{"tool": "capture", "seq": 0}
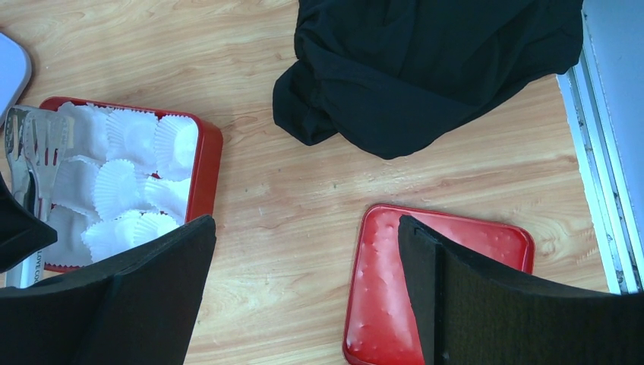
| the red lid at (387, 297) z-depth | 14.5 inches |
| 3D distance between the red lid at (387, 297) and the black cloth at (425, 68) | 9.9 inches |
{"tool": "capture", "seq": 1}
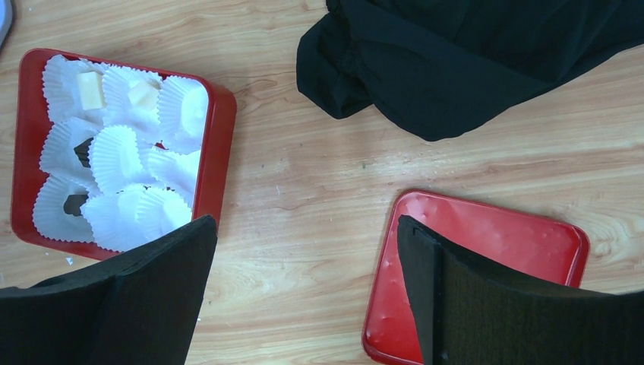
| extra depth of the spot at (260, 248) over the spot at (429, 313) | 9.6 inches |
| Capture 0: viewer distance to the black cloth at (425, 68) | 13.1 inches |
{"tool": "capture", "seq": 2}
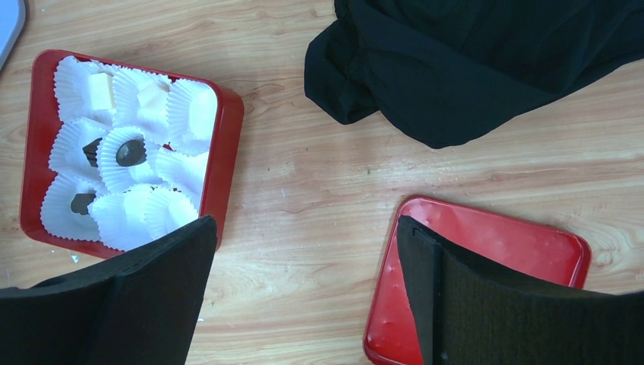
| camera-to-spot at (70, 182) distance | 13.7 inches |
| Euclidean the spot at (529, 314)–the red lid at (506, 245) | 12.3 inches |
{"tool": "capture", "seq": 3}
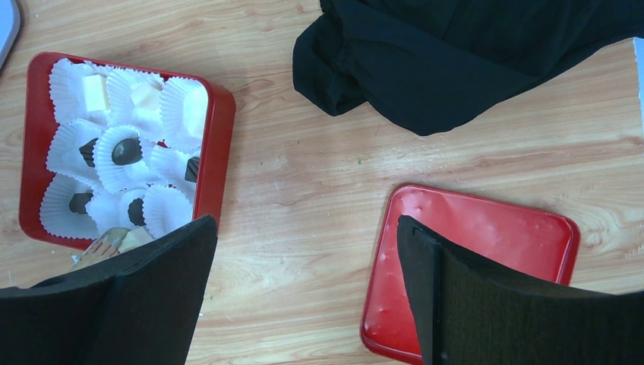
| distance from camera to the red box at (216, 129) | 12.2 inches |
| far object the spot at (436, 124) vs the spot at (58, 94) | the spot at (58, 94) |
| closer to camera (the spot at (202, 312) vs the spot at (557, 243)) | the spot at (557, 243) |
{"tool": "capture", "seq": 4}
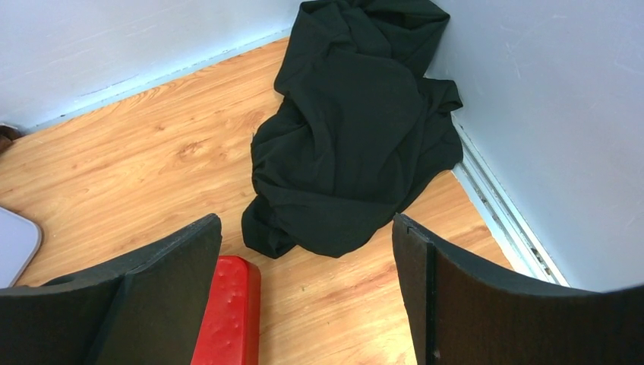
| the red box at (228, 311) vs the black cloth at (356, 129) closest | the red box |
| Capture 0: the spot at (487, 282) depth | 2.9 inches |
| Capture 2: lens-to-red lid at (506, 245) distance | 12.8 inches |
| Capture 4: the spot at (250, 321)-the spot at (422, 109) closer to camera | the spot at (250, 321) |
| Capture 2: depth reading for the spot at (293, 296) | 14.0 inches |
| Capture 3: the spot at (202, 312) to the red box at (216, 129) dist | 8.5 inches |
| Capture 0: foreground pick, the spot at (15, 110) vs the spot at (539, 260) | the spot at (15, 110) |
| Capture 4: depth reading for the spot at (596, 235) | 15.3 inches |
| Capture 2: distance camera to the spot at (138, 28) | 13.4 inches |
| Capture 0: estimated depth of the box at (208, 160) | 14.0 inches |
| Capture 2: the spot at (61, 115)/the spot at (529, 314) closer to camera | the spot at (529, 314) |
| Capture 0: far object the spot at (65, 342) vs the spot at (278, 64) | the spot at (278, 64) |
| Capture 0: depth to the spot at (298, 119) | 14.4 inches |
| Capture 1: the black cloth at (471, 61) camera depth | 9.5 inches |
